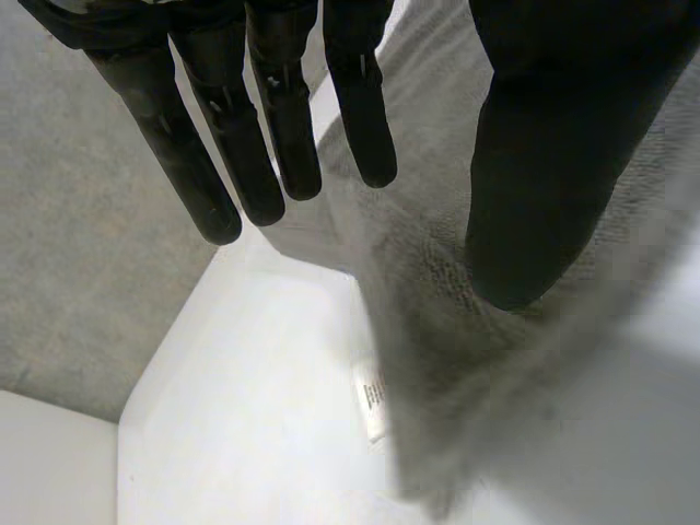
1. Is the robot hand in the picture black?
Yes, the robot hand is black.
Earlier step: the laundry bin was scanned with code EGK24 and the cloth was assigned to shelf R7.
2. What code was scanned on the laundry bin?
The code scanned on the laundry bin was EGK24.
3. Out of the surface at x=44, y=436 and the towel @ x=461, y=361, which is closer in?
The towel @ x=461, y=361
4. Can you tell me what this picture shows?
A black robotic hand is over a grey cloth with a small white printed tag, above a white surface with a grey floor beyond it.
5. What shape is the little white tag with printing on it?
Roughly rectangular
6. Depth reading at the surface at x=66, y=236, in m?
0.580 meters
